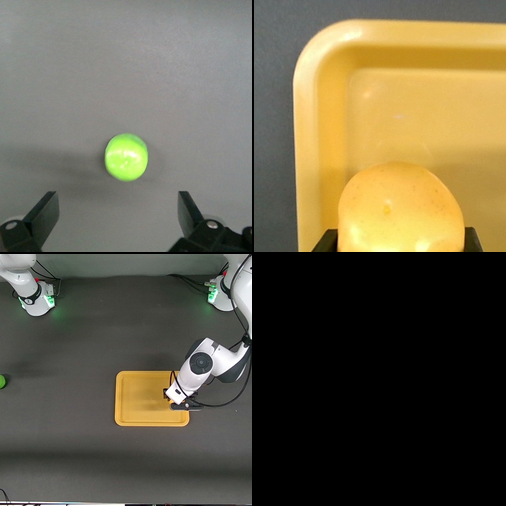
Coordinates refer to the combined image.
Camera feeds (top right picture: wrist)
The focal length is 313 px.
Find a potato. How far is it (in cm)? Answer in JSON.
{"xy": [400, 240], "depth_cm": 12.6}
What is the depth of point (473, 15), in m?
0.209
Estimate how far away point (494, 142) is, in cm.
21.6
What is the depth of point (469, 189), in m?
0.219
